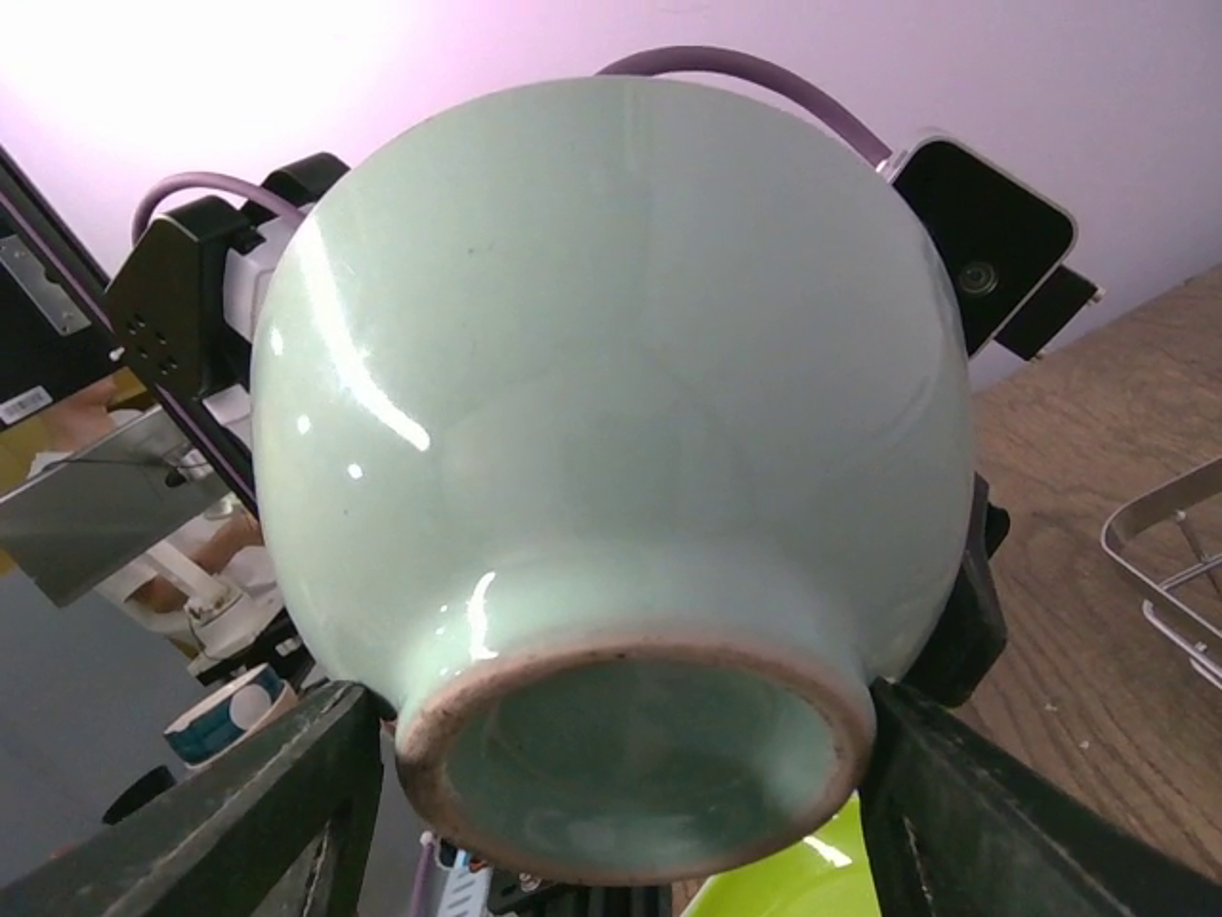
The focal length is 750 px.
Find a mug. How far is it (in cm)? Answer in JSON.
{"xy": [608, 390], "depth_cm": 7.6}
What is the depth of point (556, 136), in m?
0.09
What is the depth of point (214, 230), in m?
0.31
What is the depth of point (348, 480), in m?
0.08
